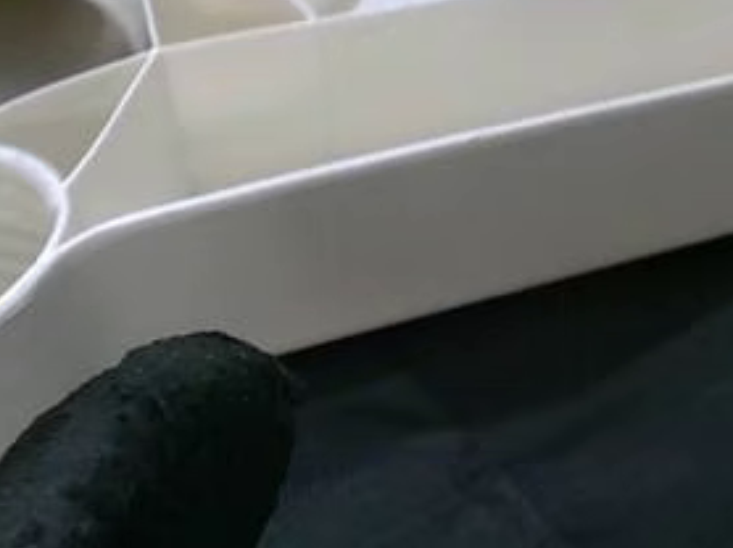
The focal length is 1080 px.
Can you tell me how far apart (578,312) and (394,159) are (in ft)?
0.172

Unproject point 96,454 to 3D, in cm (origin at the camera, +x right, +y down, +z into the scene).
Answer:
(-1.8, 1.2, 7.8)

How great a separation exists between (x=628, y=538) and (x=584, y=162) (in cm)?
6.0

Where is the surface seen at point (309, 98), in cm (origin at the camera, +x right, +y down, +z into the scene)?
(-1.0, -3.3, 20.4)

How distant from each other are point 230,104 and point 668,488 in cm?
10.3

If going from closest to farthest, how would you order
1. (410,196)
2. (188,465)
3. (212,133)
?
(188,465), (410,196), (212,133)

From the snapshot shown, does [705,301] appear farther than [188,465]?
Yes

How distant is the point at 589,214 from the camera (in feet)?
0.599

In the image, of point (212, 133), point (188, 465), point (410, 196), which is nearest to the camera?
point (188, 465)

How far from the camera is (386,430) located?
0.175 meters

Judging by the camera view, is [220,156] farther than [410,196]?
Yes

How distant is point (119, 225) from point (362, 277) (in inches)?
1.62

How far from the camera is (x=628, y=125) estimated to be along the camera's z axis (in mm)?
169

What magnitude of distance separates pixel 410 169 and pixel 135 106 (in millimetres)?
53

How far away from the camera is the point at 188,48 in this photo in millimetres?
197

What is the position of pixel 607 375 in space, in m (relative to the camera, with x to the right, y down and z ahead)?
(0.041, 0.017, 0.179)

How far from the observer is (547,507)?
0.160m

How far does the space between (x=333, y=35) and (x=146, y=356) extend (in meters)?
0.122

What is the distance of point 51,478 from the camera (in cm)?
7.5

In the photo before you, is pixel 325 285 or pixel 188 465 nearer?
pixel 188 465

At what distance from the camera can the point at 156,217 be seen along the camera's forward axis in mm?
150

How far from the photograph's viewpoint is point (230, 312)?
16.8 centimetres

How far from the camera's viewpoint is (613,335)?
186 mm
